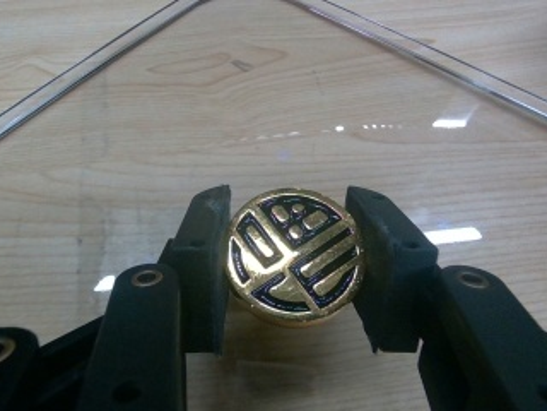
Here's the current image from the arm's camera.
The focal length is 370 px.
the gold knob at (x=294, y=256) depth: 7.5cm.
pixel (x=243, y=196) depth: 13.4cm.
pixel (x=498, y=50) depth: 18.1cm.
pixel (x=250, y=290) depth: 7.2cm.
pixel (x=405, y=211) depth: 13.4cm.
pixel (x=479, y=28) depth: 18.8cm.
